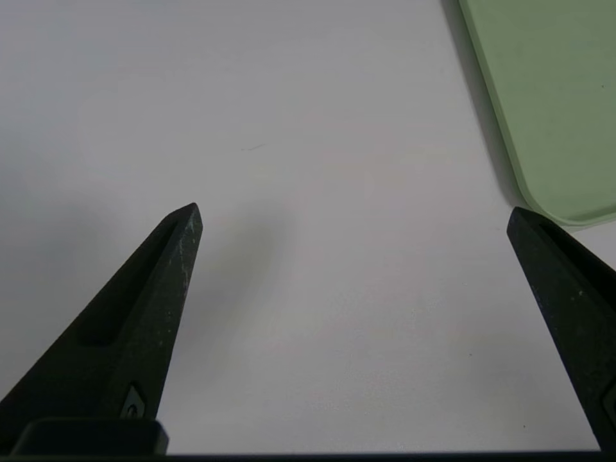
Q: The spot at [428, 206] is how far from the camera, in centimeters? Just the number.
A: 24.6
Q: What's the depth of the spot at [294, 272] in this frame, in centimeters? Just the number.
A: 23.1
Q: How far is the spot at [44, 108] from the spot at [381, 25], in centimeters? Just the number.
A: 20.5
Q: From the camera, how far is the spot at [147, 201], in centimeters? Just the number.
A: 23.0
